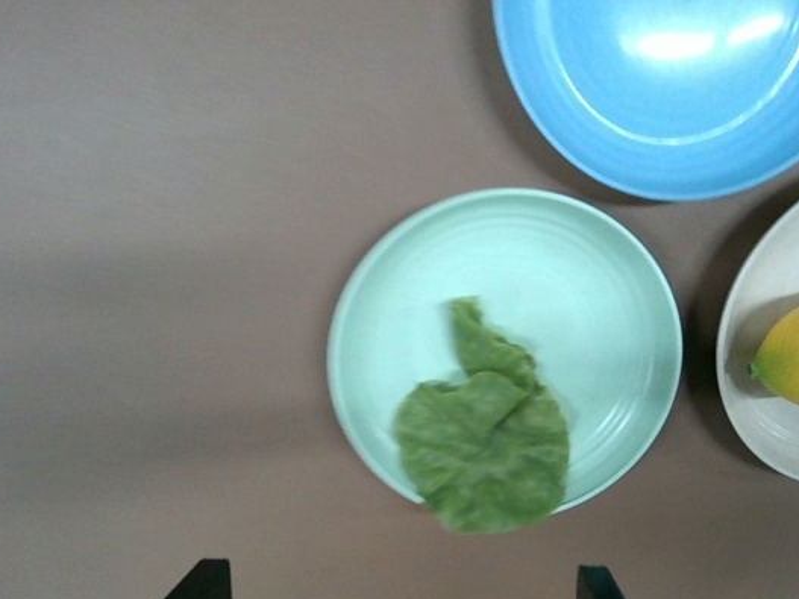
Looking at a transparency of this image from the side where it reads correctly, is the blue plate at pixel (673,99) to the right or left? Return JSON.
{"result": "right"}
Does the right half of the photo contain more or less of the blue plate at pixel (673,99) than the left half? Return JSON.
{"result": "more"}
